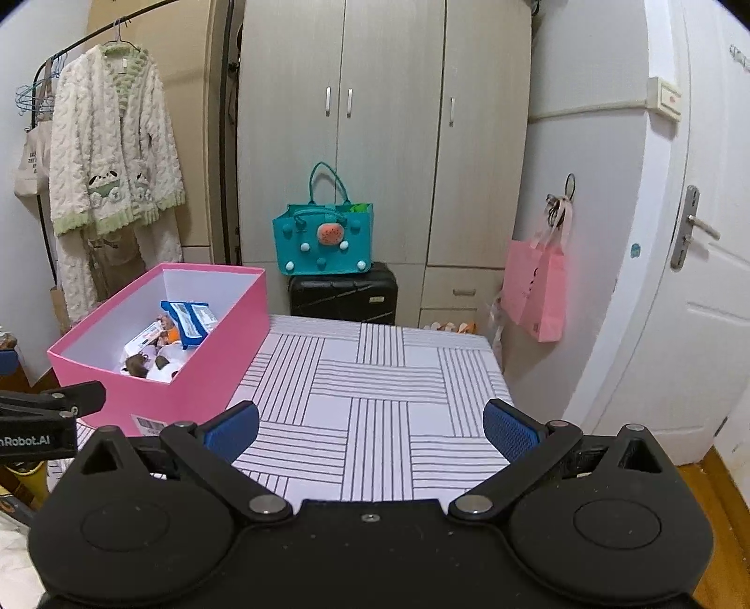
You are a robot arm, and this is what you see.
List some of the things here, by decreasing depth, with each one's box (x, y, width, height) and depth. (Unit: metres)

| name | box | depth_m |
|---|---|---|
| black suitcase | [288, 262, 110, 63] | 1.092 |
| white door | [428, 0, 103, 268] | 1.034 |
| teal felt handbag | [272, 162, 101, 113] | 1.015 |
| wooden wardrobe | [238, 0, 293, 326] | 1.003 |
| white door | [337, 0, 107, 266] | 0.989 |
| pink tote bag | [501, 197, 71, 145] | 0.968 |
| white door | [237, 0, 108, 264] | 0.862 |
| blue snack bag | [161, 300, 57, 49] | 0.432 |
| plush toy | [147, 356, 34, 27] | 0.322 |
| pink box | [48, 264, 222, 171] | 0.319 |

